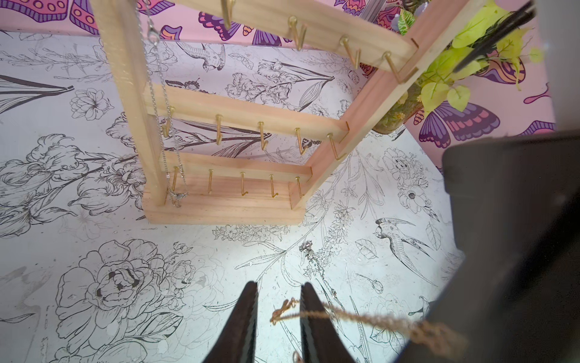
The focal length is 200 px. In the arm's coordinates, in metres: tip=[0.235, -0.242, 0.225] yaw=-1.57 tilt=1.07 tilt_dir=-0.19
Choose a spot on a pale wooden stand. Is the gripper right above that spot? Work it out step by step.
Pale wooden stand: pixel (222, 207)
Spot straight below the gripper: (225, 309)
Offset right in the image: about -0.024 m
Offset up in the image: about 0.123 m
Image right, in the arm's axes = (cos(yaw), sin(yaw)) = (cos(-1.57), sin(-1.57)) = (0.001, -1.000)
Image up, in the arm's axes = (-sin(yaw), cos(yaw)) = (1.000, 0.001)
Move = offset right * image right + offset up * image up = -0.024 * (0.001, -1.000) + 0.123 * (1.000, 0.001) = (0.123, 0.024) m
Goal = tip + move = (0.235, -0.242) + (0.123, 0.024) = (0.358, -0.218) m
Distance to move = sqrt(0.123^2 + 0.024^2) = 0.125 m
Lined up (within 0.02 m)? 0.125 >= 0.02, so no
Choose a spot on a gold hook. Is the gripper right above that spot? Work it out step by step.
Gold hook: pixel (355, 58)
Spot straight below the gripper: (225, 309)
Offset right in the image: about 0.046 m
Offset up in the image: about 0.145 m
Image right, in the arm's axes = (cos(yaw), sin(yaw)) = (cos(-1.57), sin(-1.57)) = (0.001, -1.000)
Image up, in the arm's axes = (-sin(yaw), cos(yaw)) = (1.000, 0.001)
Move = offset right * image right + offset up * image up = 0.046 * (0.001, -1.000) + 0.145 * (1.000, 0.001) = (0.145, -0.046) m
Goal = tip + move = (0.235, -0.242) + (0.145, -0.046) = (0.380, -0.288) m
Distance to move = sqrt(0.145^2 + (-0.046)^2) = 0.152 m
Lined up (within 0.02 m)? 0.152 >= 0.02, so no
